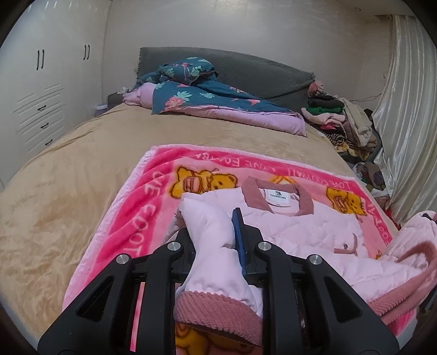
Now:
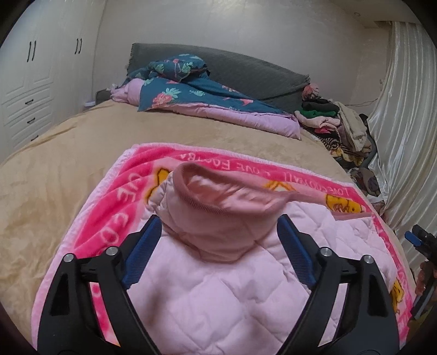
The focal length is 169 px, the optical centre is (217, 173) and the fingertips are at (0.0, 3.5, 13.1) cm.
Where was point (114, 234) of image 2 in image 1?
[144, 221]
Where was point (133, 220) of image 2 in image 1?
[159, 210]
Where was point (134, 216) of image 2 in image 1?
[160, 206]
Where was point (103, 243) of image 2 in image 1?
[136, 229]
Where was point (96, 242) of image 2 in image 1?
[130, 229]
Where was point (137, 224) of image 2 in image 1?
[163, 213]
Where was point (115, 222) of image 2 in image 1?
[145, 212]
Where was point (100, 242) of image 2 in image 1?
[133, 228]
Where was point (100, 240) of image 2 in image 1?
[132, 227]
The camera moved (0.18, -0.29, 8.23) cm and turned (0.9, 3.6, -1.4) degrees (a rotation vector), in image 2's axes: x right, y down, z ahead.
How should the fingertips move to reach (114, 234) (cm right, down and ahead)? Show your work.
Match in image 1: (144, 221)
Lens distortion: too large to triangulate
Depth by eye ≈ 27.0 cm
Right of the camera ≈ -20.3 cm
Down from the camera ≈ 11.8 cm
Offset = (right, down, depth) - fingertips = (-20.3, 11.8, 27.0) - (0.0, 3.5, 13.1) = (-20.3, 8.3, 13.9) cm
Between the fingers? no
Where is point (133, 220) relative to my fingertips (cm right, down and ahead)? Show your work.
Match in image 1: (159, 210)
Lens distortion: too large to triangulate
Depth by eye ≈ 31.2 cm
Right of the camera ≈ -17.8 cm
Down from the camera ≈ 9.9 cm
Offset = (right, down, depth) - fingertips = (-17.8, 9.9, 31.2) - (0.0, 3.5, 13.1) = (-17.8, 6.4, 18.1) cm
Between the fingers? no
